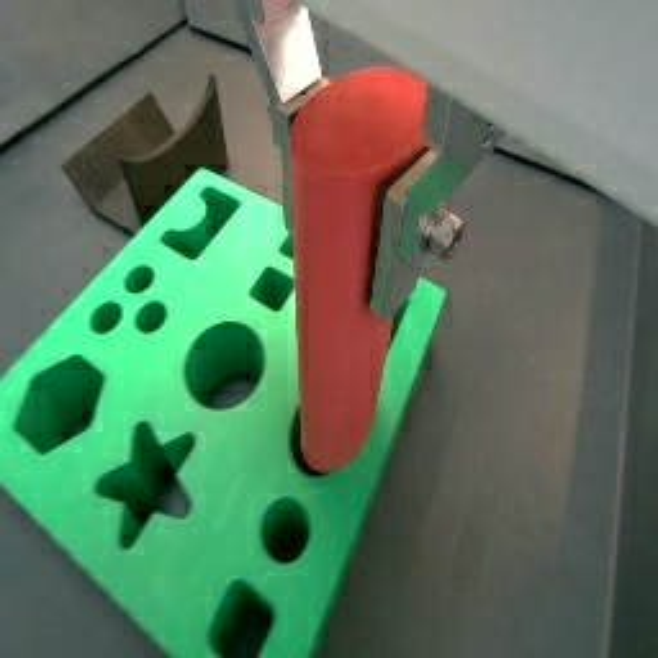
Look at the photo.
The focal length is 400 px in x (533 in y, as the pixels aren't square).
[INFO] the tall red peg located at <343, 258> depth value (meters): 0.128
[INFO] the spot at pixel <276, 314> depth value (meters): 0.282
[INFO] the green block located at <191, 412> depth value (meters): 0.246
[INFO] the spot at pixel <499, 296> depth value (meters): 0.358
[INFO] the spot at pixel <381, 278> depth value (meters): 0.129
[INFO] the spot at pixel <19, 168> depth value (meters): 0.441
